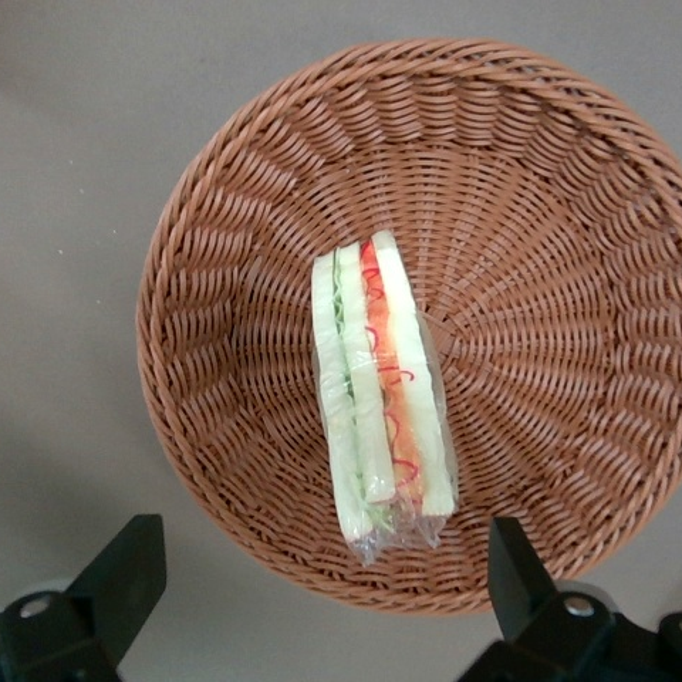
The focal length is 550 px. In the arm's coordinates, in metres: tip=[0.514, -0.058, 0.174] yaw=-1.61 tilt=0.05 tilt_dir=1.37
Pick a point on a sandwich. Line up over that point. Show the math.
Sandwich: at (381, 391)
Where the gripper would land: (350, 446)
Error right in the image ≈ 0.013 m
Error up in the image ≈ 0.023 m
Image right, in the arm's axes = (cos(yaw), sin(yaw)) = (cos(-1.61), sin(-1.61)) = (-0.039, -0.999)
Image up, in the arm's axes = (-sin(yaw), cos(yaw)) = (0.999, -0.039)
Move = error right × image right + error up × image up = 0.013 × (-0.039, -0.999) + 0.023 × (0.999, -0.039) = (0.022, -0.014) m
Target = tip + move = (0.514, -0.058) + (0.022, -0.014) = (0.536, -0.072) m
Distance to move = √(0.022² + (-0.014)²) = 0.026 m
Already lined up (within 0.02 m)? 0.026 ≥ 0.02, so no
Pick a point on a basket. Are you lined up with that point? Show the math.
Basket: at (581, 284)
Where the gripper would land: (350, 446)
Error right in the image ≈ 0.123 m
Error up in the image ≈ 0.064 m
Image right, in the arm's axes = (cos(yaw), sin(yaw)) = (cos(-1.61), sin(-1.61)) = (-0.039, -0.999)
Image up, in the arm's axes = (-sin(yaw), cos(yaw)) = (0.999, -0.039)
Move = error right × image right + error up × image up = 0.123 × (-0.039, -0.999) + 0.064 × (0.999, -0.039) = (0.059, -0.125) m
Target = tip + move = (0.514, -0.058) + (0.059, -0.125) = (0.573, -0.183) m
Distance to move = √(0.059² + (-0.125)²) = 0.138 m
Lined up (within 0.02 m)? 0.138 ≥ 0.02, so no
